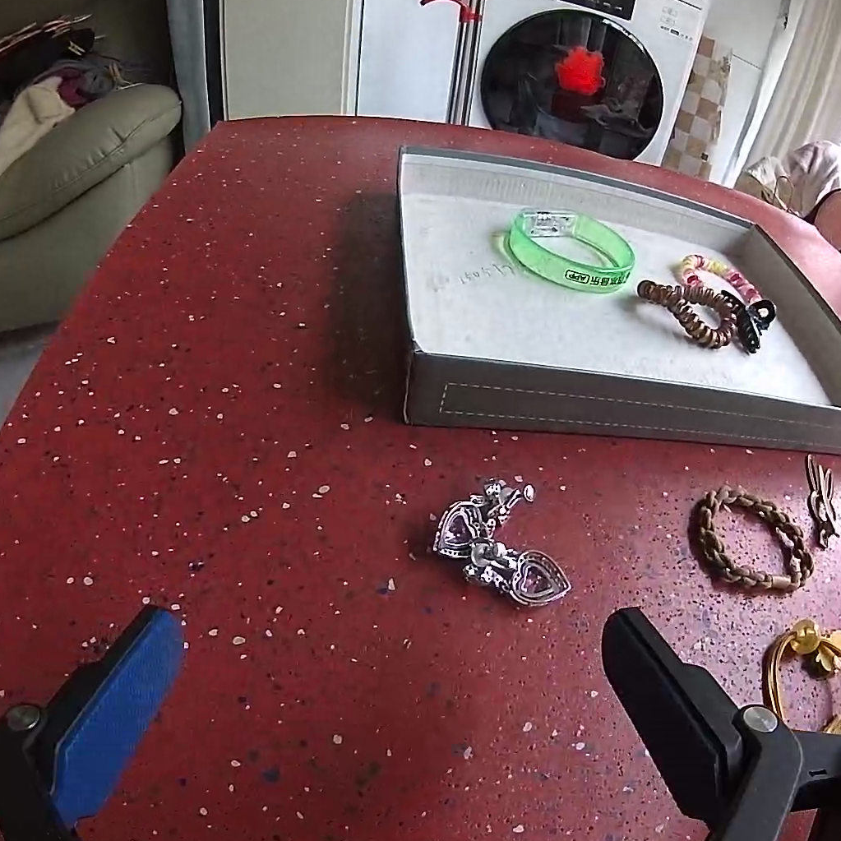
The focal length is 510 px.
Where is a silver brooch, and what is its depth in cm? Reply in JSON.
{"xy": [529, 579], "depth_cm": 15.2}
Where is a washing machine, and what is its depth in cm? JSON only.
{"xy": [593, 67], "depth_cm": 91.0}
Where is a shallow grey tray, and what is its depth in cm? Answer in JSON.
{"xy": [593, 379], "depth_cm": 16.4}
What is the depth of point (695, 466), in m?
0.189
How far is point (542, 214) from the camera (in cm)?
27.0
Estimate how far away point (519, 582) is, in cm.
15.1
